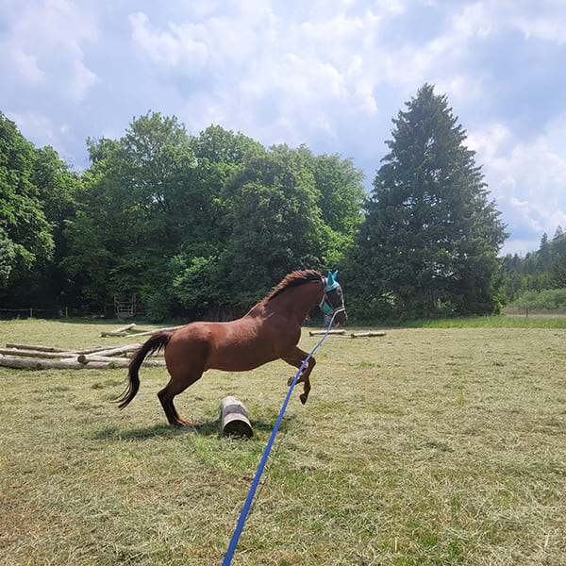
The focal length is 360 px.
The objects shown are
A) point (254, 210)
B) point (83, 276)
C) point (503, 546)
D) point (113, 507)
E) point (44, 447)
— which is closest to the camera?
point (503, 546)

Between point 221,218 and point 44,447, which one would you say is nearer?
point 44,447

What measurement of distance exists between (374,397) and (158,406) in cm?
338

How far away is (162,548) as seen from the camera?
7.24ft

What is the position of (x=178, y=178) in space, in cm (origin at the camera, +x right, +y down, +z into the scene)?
(-881, -881, 3028)

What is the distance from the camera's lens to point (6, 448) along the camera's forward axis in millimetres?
3766

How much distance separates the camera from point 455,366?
8586 millimetres

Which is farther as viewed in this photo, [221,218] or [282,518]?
[221,218]

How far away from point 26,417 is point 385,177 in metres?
27.9

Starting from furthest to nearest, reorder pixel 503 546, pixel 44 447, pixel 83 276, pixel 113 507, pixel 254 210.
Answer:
pixel 83 276, pixel 254 210, pixel 44 447, pixel 113 507, pixel 503 546

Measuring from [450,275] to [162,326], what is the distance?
19.6 m

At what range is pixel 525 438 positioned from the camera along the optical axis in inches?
160

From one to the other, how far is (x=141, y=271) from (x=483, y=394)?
97.1 ft

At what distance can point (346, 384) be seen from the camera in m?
6.79

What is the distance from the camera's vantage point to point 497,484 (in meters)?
3.01

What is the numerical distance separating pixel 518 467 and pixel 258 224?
75.7 feet

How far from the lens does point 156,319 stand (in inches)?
1075

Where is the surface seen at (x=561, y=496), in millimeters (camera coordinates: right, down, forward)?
(2190, 1679, 2816)

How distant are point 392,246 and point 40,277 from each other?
1205 inches

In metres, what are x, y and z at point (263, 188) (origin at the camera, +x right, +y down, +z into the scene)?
(-1.39, -6.82, 25.80)

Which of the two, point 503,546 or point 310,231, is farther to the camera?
point 310,231

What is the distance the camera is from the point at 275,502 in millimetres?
2715

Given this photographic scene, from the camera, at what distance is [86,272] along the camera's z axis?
33219 mm
